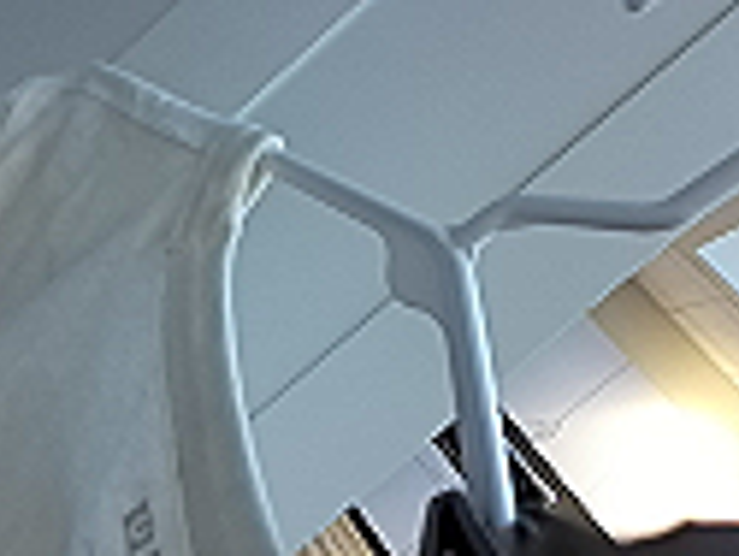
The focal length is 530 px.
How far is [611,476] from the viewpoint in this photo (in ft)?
11.296

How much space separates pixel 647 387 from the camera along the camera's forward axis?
3.510 meters

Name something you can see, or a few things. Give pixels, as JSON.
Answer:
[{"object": "hanger", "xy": [464, 269]}]

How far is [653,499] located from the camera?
11.116 feet

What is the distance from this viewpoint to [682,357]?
3515 mm

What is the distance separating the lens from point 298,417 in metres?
0.422

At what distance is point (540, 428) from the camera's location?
11.648 feet

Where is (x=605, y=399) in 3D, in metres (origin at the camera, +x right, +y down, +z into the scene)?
(1.598, 0.820, 3.528)

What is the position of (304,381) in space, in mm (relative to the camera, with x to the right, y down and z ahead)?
(-50, 81, 411)

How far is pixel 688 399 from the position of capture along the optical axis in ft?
11.367

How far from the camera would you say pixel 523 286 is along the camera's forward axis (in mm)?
391
